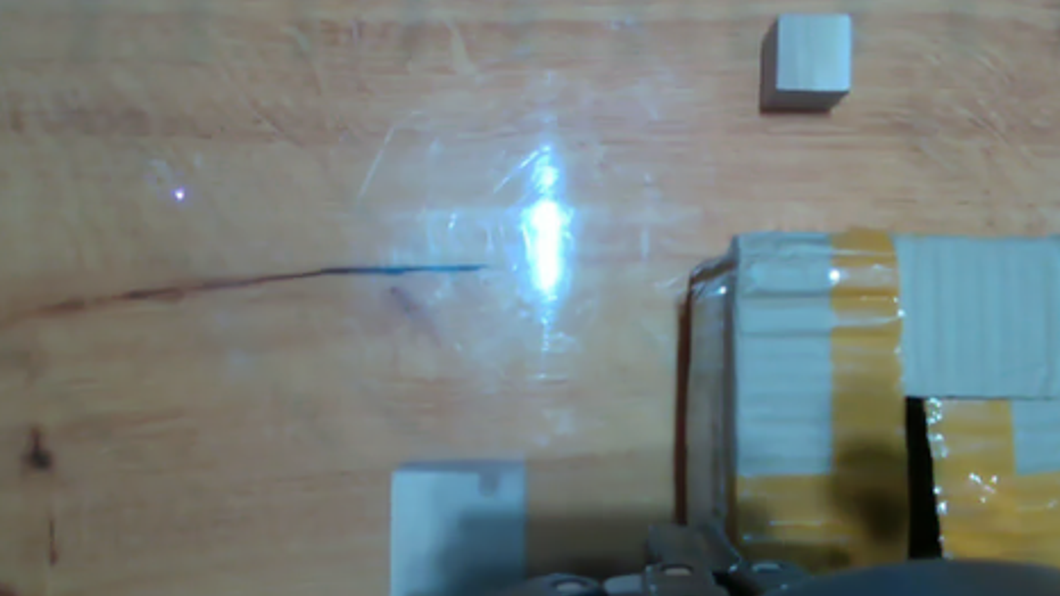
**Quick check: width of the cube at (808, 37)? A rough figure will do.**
3 centimetres

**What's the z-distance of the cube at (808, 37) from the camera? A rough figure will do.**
40 centimetres

